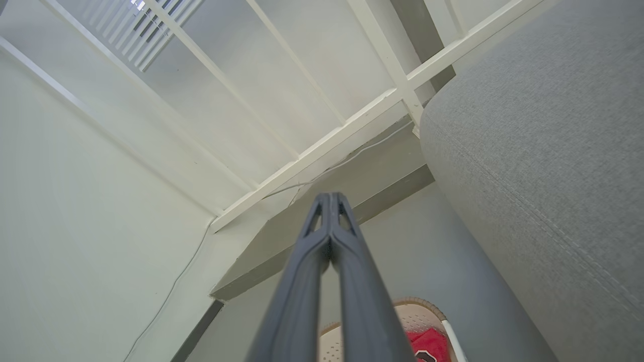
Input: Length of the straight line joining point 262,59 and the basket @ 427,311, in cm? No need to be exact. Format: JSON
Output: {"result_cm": 90}
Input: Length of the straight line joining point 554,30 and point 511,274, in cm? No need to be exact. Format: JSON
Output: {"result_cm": 29}
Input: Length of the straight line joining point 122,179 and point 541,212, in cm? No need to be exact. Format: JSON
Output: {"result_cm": 103}
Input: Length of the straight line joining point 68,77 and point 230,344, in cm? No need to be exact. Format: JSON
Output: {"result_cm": 98}
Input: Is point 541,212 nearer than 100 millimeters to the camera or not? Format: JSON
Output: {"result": false}
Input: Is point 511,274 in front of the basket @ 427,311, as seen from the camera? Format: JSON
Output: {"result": true}
